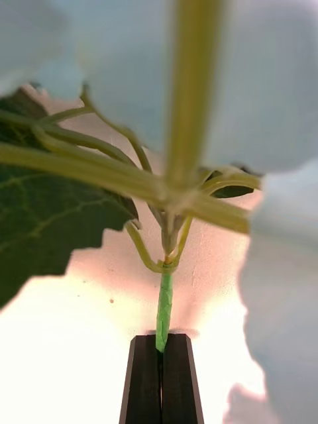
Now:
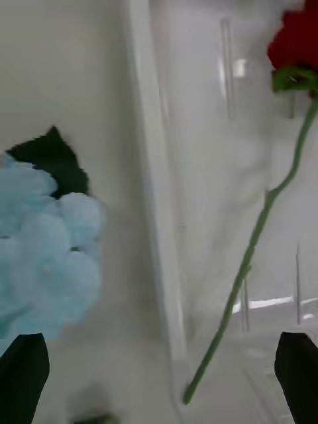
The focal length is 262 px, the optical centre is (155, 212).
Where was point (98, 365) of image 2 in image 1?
out of view
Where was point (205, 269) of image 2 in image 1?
out of view
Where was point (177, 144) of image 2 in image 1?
out of view
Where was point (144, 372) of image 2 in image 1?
out of view
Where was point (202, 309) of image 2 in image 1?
out of view
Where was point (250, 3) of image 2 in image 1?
out of view
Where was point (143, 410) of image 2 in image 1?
out of view
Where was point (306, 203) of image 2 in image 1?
out of view
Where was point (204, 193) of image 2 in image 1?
out of view
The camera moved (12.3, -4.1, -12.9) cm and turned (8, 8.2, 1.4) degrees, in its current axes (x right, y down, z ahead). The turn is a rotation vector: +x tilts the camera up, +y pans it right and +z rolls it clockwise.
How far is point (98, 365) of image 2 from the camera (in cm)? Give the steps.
Match in image 1: out of view, so can't triangulate
Depth by eye ~ 23.5 cm
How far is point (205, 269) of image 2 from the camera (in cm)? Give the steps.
Match in image 1: out of view, so can't triangulate
Depth by eye ~ 22.3 cm
